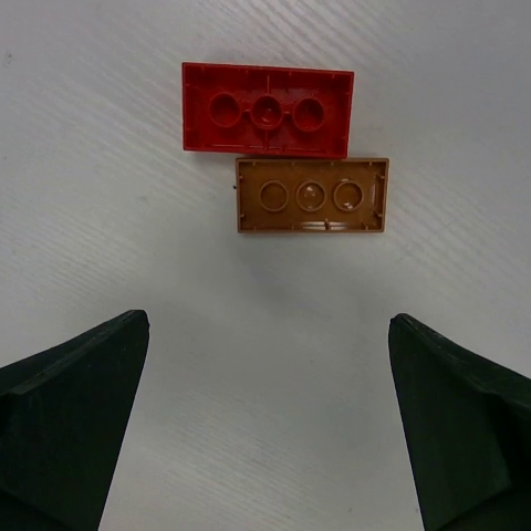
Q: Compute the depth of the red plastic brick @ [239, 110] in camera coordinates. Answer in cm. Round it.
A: It's about 16 cm away.
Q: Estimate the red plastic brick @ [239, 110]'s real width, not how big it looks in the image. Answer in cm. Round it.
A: Maybe 3 cm.
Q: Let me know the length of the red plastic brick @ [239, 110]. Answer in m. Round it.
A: 0.06 m.
